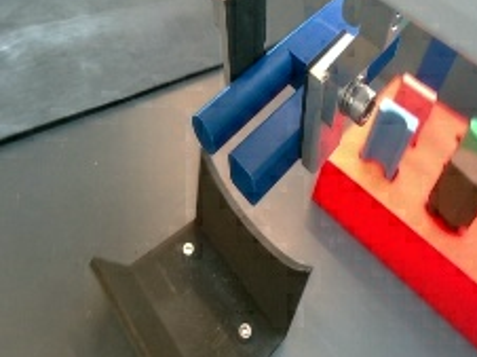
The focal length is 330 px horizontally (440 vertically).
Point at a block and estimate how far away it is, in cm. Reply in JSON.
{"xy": [393, 129], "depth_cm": 33.4}
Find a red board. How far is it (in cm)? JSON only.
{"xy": [456, 273], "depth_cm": 30.1}
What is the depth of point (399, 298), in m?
0.328
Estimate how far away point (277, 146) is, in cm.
13.0
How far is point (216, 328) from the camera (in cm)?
26.3
